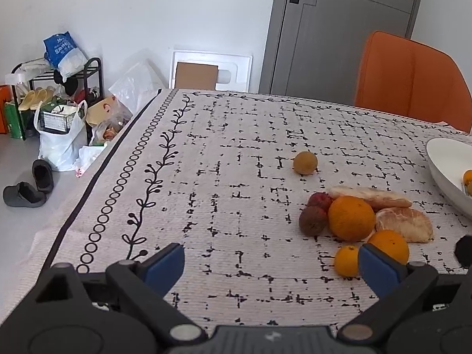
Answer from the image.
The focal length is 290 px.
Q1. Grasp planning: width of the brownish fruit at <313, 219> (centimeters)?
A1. approximately 2.4 cm

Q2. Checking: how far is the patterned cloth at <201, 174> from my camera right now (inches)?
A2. approximately 11.6 in

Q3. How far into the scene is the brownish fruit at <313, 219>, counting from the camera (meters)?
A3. approximately 0.244 m

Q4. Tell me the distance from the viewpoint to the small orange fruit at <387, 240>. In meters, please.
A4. approximately 0.217 m

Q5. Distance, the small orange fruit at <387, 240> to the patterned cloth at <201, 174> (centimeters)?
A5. approximately 18.9 cm

